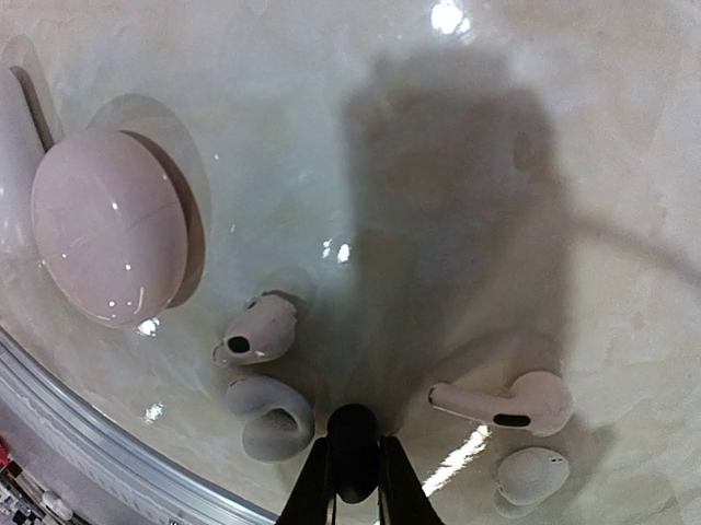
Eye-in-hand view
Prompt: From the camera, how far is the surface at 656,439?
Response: 7.7 cm

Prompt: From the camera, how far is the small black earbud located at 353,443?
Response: 8.6 cm

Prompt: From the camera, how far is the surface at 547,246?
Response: 6.5 cm

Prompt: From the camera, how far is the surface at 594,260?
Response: 6.3 cm

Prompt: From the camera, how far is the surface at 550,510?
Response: 9.8 cm

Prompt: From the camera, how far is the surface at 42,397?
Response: 17.0 cm

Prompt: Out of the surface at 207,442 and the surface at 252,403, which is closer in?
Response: The surface at 252,403

